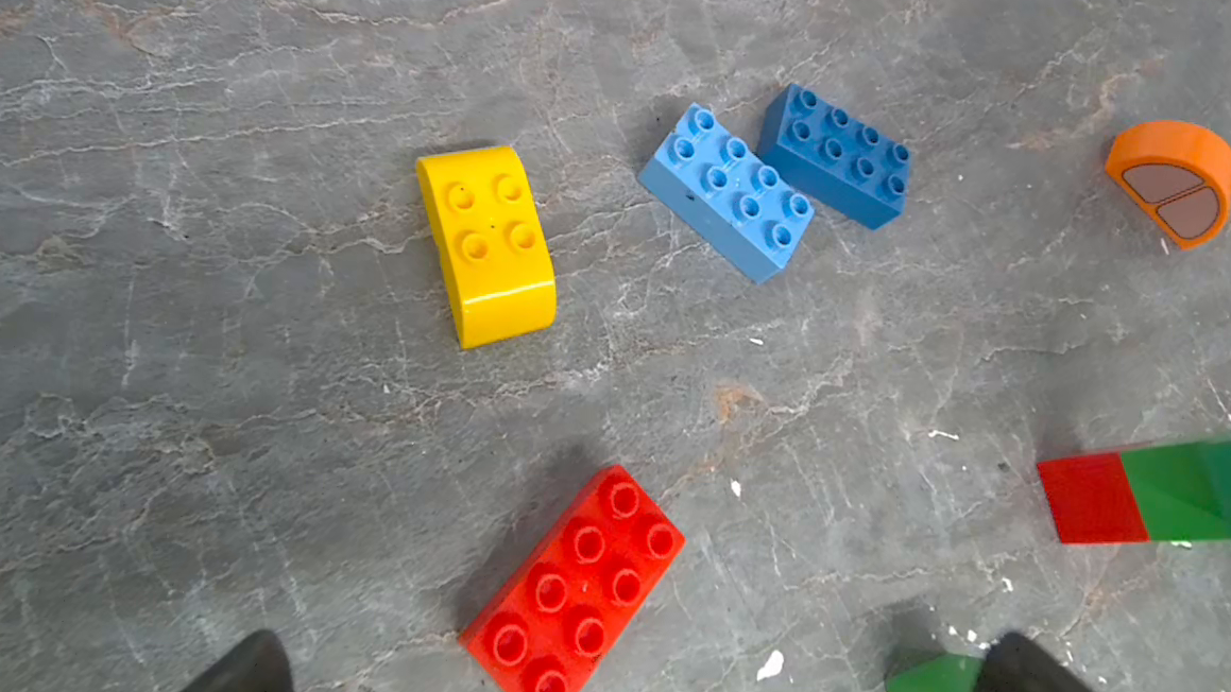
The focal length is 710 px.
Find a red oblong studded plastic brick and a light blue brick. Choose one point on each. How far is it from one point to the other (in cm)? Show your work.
Red oblong studded plastic brick: pixel (543, 636), depth ~ 19.8 cm
Light blue brick: pixel (727, 194), depth ~ 27.1 cm
Difference across the image ~ 13.5 cm
Depth difference = 27.1 - 19.8 = 7.3 cm
Straight-line distance = sqrt(difference across the image**2 + depth difference**2) = sqrt(13.5**2 + 7.3**2) = 15.3 cm
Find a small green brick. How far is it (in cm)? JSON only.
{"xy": [1166, 472], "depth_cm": 25.8}
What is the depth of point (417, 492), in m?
0.215
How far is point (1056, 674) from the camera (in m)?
0.083
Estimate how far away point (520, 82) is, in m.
0.274
